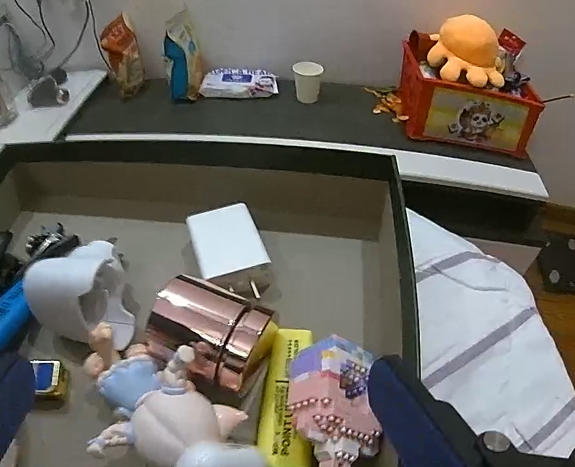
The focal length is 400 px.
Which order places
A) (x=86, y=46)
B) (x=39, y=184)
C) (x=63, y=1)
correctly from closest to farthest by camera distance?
(x=39, y=184)
(x=63, y=1)
(x=86, y=46)

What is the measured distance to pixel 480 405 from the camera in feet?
0.626

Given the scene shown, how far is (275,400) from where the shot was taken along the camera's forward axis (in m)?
0.178

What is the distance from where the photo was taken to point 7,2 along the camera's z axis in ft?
2.719

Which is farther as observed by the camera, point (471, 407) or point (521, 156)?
point (521, 156)

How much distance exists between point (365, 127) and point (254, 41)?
1.225ft

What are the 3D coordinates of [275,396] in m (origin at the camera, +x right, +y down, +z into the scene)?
(-0.003, 0.077, 0.179)

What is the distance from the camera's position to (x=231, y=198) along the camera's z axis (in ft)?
0.863

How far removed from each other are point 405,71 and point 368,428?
36.93 inches

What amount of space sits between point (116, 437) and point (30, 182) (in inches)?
8.61

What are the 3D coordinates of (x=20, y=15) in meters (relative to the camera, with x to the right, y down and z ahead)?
(-0.755, -0.678, 0.865)

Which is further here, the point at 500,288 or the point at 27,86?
the point at 27,86

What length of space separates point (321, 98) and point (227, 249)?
84.7 centimetres

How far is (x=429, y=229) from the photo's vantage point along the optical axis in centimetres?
27.6

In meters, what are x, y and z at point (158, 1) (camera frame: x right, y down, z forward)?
(-0.308, -0.620, 0.886)

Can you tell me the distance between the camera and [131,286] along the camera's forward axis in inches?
9.11

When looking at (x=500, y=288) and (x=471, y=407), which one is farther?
(x=500, y=288)

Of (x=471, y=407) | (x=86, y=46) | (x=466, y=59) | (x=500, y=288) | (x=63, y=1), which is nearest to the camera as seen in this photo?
(x=471, y=407)

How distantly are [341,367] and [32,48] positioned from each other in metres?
1.288

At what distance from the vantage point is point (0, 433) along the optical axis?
2.70 inches

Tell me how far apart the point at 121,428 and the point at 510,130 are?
96.6 cm

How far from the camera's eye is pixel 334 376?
159mm

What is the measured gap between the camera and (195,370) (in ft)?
0.547
